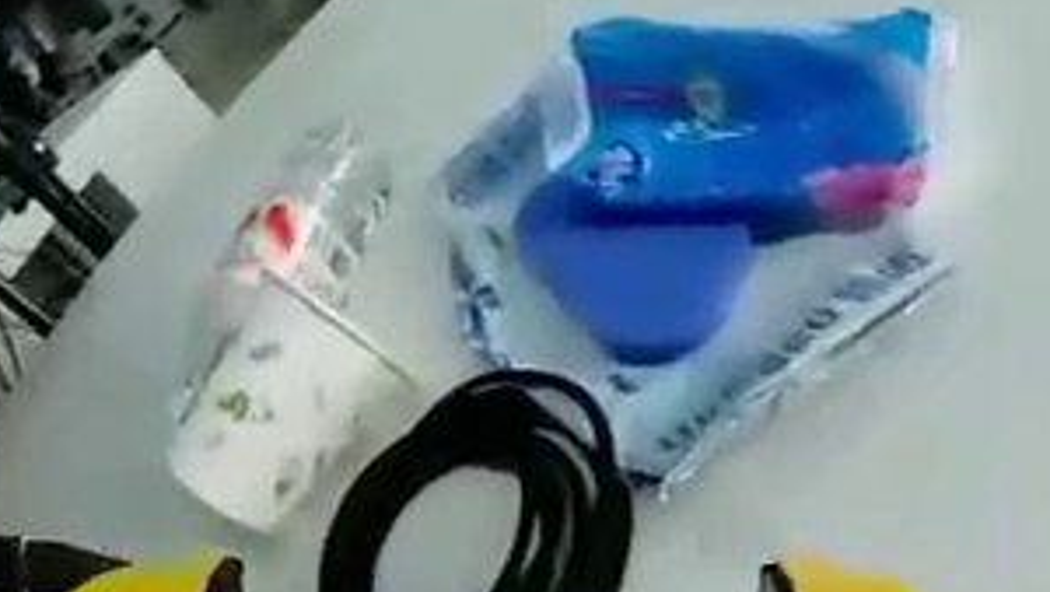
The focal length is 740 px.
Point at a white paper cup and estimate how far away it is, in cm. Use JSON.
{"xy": [292, 387], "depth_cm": 24.2}
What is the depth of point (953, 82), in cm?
22.6
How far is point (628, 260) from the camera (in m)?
0.246
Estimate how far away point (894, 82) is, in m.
0.205
